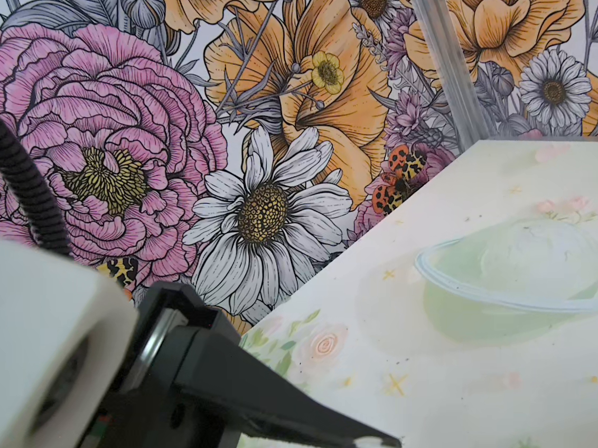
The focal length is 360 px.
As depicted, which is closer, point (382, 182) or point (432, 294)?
point (432, 294)

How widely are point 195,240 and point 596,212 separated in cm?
57.0

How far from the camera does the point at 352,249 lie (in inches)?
25.15

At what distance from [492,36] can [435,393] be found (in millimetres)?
562

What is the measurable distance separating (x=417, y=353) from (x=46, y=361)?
36.4 cm

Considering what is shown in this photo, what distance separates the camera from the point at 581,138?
0.471m

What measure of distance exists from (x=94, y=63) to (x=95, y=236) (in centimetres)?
21.7

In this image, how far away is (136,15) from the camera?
1.776 ft

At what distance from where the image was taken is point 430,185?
648mm

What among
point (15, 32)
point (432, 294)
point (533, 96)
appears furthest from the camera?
point (533, 96)

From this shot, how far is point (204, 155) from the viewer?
59.8cm

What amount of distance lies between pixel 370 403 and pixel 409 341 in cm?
7.9

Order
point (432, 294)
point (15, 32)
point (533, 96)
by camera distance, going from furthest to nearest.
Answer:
point (533, 96)
point (15, 32)
point (432, 294)

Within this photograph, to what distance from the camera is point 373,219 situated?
70.8 centimetres

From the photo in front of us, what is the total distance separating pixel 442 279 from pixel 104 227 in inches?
19.09

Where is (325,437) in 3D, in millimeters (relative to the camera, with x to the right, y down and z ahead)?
(10, 69, 118)

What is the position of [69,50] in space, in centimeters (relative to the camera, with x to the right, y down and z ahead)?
(-27.5, -20.0, 53.0)

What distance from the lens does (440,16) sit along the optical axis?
641 millimetres

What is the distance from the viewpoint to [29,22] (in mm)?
514

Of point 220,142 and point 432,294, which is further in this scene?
point 220,142

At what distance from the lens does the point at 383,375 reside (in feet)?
1.212

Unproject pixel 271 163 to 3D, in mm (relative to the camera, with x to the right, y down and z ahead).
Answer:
(-39, -92, 630)

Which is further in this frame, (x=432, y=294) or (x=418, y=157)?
(x=418, y=157)
